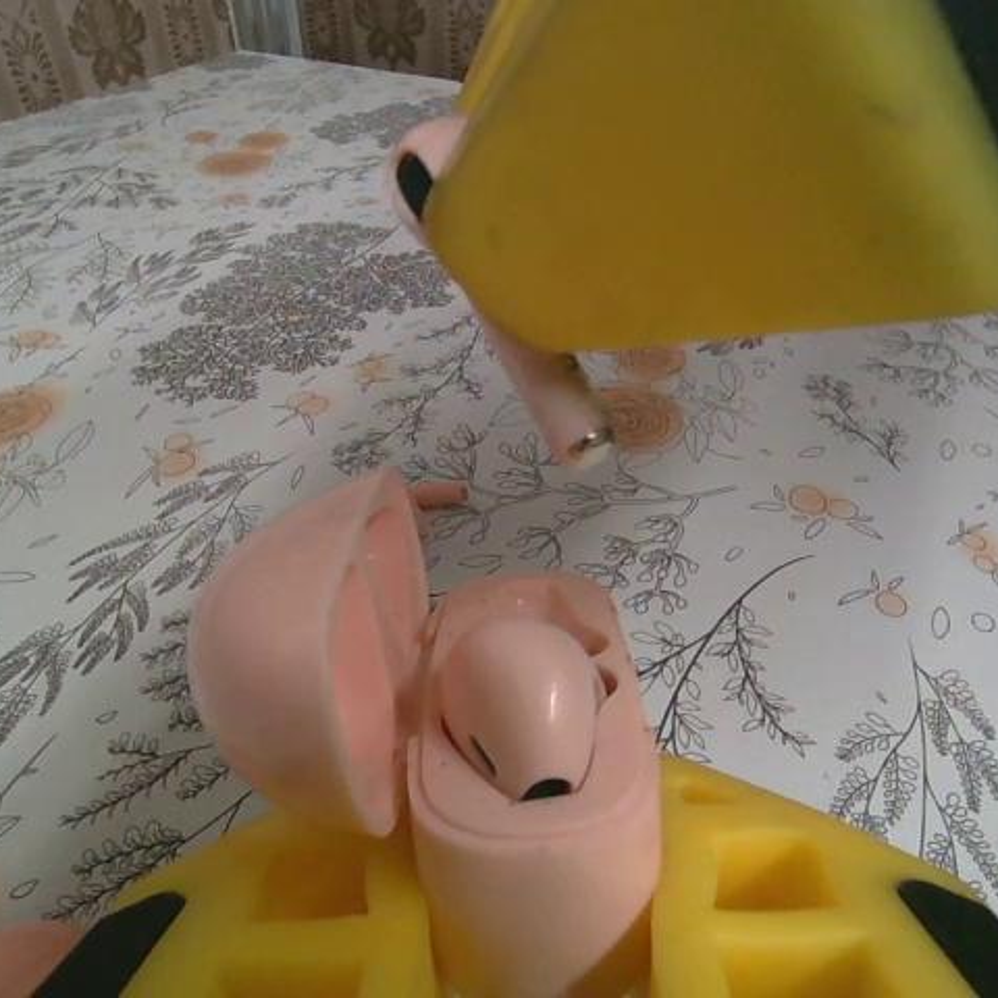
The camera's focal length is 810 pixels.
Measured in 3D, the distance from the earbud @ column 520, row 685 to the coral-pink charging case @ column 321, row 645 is 1.5 cm.
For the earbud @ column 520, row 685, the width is 1.3 cm.
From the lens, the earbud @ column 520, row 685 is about 6.2 cm away.
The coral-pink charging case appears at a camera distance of 5.6 cm.
